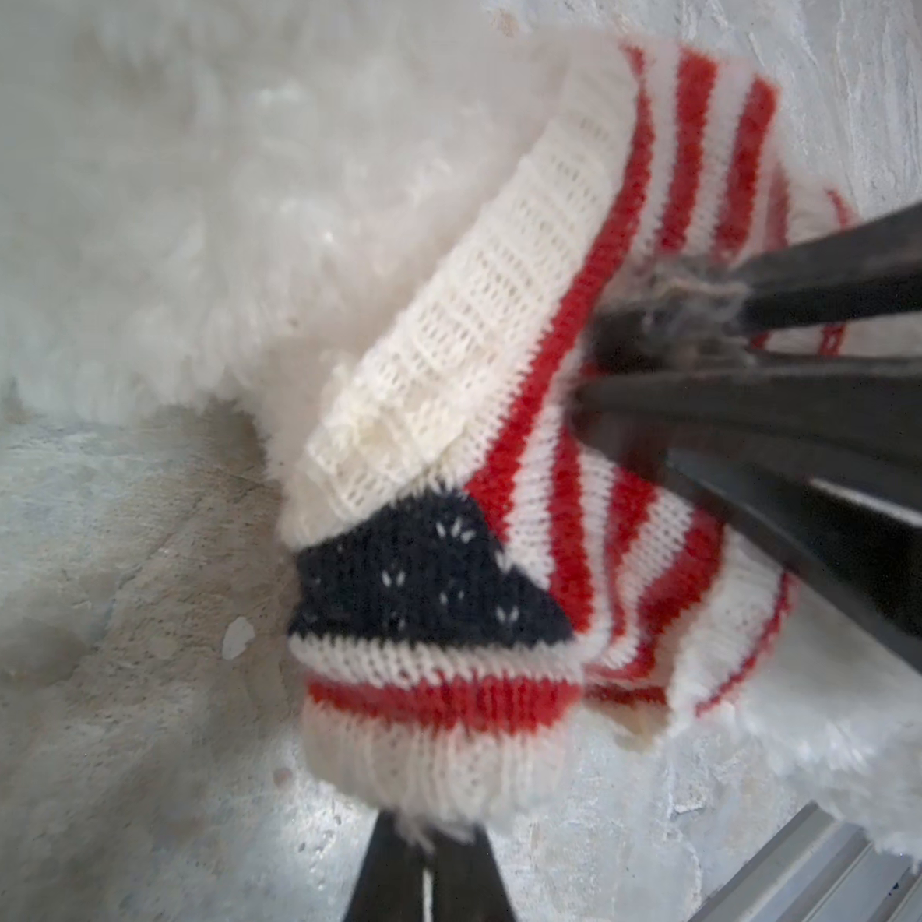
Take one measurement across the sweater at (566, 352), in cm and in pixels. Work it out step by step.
Real size ≈ 12.1 cm
Edge pixels: (494, 820), (615, 39)
Size in pixels = √((615 - 494)² + (820 - 39)²) = 790 px
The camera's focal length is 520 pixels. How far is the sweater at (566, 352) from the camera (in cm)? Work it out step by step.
Depth = focal length × real size / size in pixels = 520 × 12.1 / 790 = 8.0 cm
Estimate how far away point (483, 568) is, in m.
0.078
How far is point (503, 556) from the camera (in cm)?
8.0
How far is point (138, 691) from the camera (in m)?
0.116
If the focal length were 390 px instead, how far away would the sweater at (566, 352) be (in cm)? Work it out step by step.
Depth = focal length × real size / size in pixels = 390 × 12.1 / 790 = 6.0 cm
